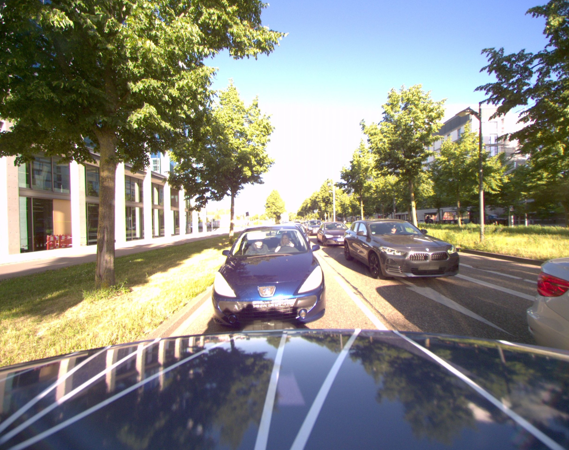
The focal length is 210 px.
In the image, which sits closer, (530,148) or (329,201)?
(530,148)

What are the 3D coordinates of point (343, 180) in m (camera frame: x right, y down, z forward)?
(7.18, -5.37, 25.66)

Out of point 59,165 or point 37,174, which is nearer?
point 59,165

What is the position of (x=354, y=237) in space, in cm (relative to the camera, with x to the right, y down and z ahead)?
(239, 42, 728)

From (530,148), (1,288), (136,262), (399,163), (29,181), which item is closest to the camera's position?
(1,288)

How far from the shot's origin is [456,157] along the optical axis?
23275 mm

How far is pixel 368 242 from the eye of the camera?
19.7ft

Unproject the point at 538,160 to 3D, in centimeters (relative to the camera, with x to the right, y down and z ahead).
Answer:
(1933, -492, 1592)

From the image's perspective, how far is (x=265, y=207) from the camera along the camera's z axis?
178ft

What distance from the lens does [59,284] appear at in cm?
622

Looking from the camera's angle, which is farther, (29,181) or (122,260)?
(29,181)

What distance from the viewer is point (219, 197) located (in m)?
16.4

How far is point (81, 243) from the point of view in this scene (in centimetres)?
1508

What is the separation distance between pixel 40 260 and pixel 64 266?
2.70 meters

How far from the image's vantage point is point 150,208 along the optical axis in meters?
22.7

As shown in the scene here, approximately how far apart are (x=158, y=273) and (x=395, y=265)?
280 inches

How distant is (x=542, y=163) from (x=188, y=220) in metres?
40.5

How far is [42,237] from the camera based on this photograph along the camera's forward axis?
48.7ft

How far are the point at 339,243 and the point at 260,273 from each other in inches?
346

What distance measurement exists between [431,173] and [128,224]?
3529 cm

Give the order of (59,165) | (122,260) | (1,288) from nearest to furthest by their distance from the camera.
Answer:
(59,165)
(1,288)
(122,260)

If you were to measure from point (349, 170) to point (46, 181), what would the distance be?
85.2 ft

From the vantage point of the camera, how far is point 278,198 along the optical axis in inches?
2118
